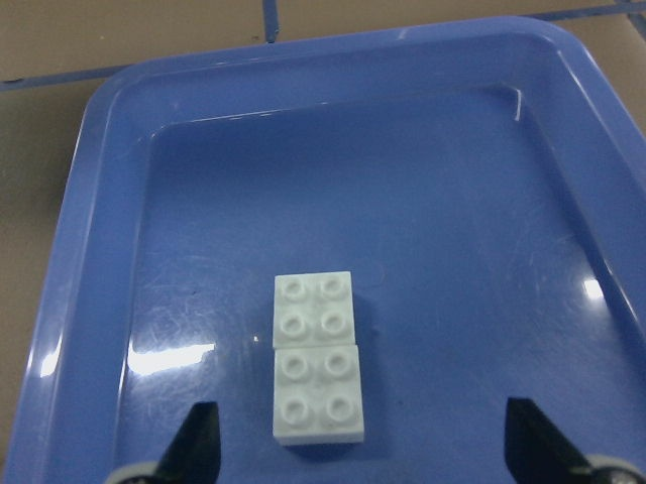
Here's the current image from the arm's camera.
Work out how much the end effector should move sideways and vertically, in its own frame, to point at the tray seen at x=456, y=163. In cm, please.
Move the gripper 5.7 cm right and 9.2 cm up.
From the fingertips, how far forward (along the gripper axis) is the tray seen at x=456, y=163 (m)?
The tray seen at x=456, y=163: 0.094 m.
